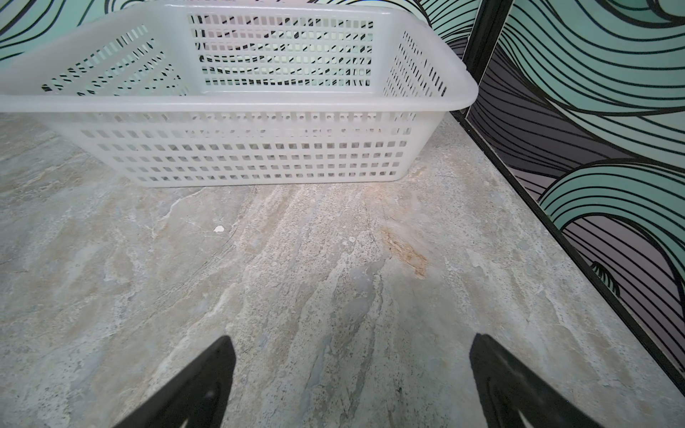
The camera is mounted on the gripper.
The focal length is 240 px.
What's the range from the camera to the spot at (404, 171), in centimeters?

24.8cm

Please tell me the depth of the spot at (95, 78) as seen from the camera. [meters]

0.222m

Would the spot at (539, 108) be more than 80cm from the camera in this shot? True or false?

false

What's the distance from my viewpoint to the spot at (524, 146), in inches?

13.5in

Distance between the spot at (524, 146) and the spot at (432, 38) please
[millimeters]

203mm

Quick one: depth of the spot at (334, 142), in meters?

0.198m

